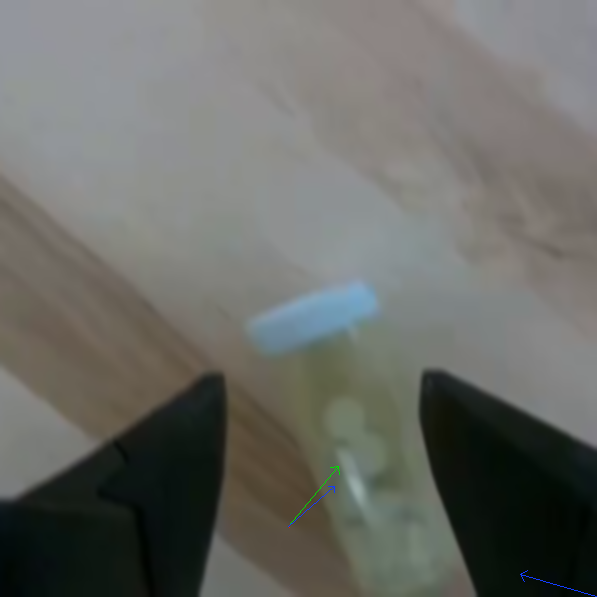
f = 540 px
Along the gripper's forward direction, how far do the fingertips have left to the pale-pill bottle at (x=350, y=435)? Around 13 mm
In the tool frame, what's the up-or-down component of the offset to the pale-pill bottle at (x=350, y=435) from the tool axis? Down by 18 mm
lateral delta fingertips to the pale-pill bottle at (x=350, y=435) Right by 8 mm
